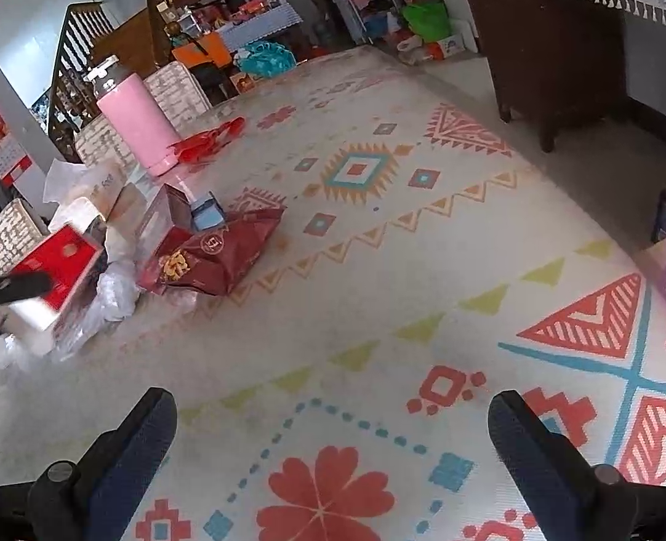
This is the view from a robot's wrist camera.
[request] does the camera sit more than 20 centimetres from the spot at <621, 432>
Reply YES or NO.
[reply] NO.
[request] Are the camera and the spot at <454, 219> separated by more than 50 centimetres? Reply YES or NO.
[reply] NO.
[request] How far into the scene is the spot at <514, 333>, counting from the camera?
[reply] The range from the camera to the spot at <514, 333> is 13.6 centimetres.
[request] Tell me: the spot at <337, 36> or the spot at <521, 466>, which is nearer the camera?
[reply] Between the spot at <521, 466> and the spot at <337, 36>, the nearer to the camera turns out to be the spot at <521, 466>.
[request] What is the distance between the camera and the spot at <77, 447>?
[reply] Relative to the camera, the spot at <77, 447> sits at a depth of 19.0 centimetres.
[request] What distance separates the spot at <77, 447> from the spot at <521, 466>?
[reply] The distance separating the spot at <77, 447> and the spot at <521, 466> is roughly 25.7 centimetres.
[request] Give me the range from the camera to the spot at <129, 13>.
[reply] The spot at <129, 13> appears at a camera distance of 345.5 centimetres.
